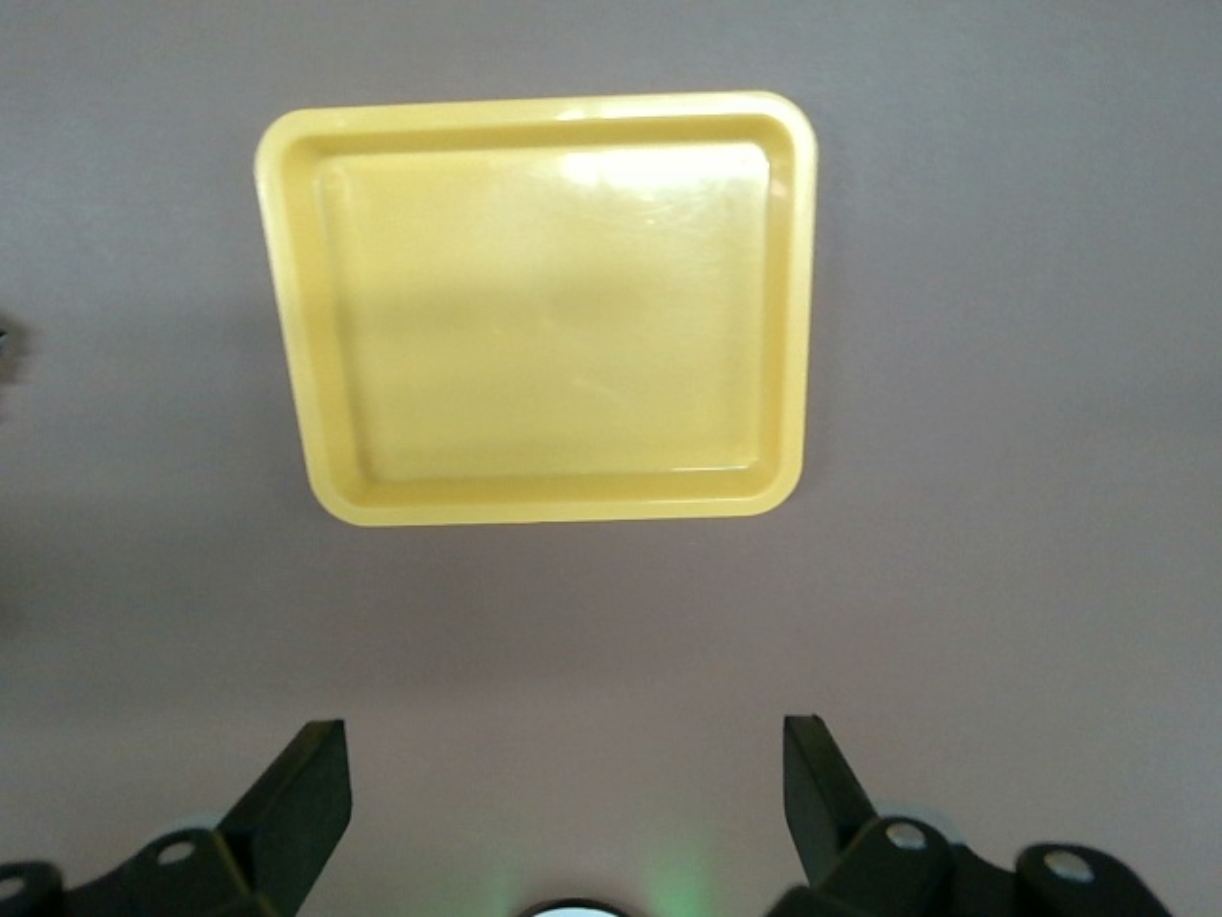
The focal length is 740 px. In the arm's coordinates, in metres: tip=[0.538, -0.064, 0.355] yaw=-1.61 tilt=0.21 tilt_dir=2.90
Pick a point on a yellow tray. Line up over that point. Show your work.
Yellow tray: pixel (545, 297)
Going straight down, the gripper lands at: (614, 384)
Offset right in the picture ≈ -0.045 m
Offset up in the picture ≈ 0.059 m
Picture right, in the arm's axes = (cos(yaw), sin(yaw)) = (cos(-1.61), sin(-1.61)) = (-0.039, -0.999)
Picture up, in the arm's axes = (-sin(yaw), cos(yaw)) = (0.999, -0.039)
Move = offset right × picture right + offset up × picture up = -0.045 × (-0.039, -0.999) + 0.059 × (0.999, -0.039) = (0.061, 0.043) m
Goal = tip + move = (0.538, -0.064) + (0.061, 0.043) = (0.599, -0.021) m
Distance to move = √(0.061² + 0.043²) = 0.075 m
Already lined up (within 0.02 m)? 0.075 ≥ 0.02, so no
